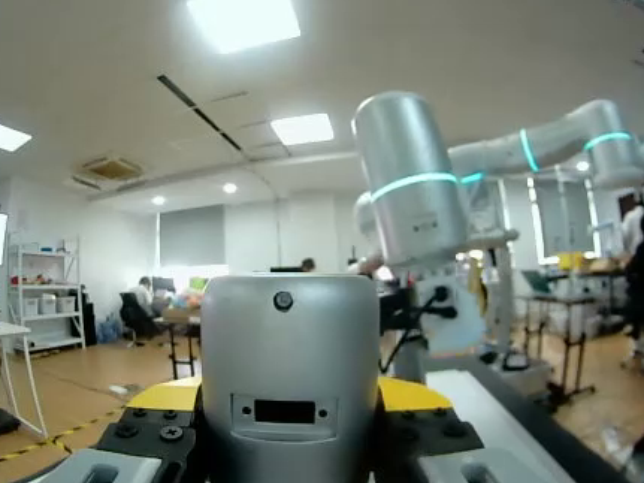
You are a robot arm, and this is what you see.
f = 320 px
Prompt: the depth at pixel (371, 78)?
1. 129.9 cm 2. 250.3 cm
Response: 2. 250.3 cm

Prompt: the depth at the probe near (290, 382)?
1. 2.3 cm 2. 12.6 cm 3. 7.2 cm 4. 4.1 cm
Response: 3. 7.2 cm

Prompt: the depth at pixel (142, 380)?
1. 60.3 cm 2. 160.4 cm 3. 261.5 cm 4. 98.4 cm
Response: 3. 261.5 cm

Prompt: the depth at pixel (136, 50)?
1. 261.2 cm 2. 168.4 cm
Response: 2. 168.4 cm

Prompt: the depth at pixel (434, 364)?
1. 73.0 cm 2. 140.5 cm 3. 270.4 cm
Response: 1. 73.0 cm

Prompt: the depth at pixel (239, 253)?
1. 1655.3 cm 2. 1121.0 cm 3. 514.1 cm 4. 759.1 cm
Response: 3. 514.1 cm

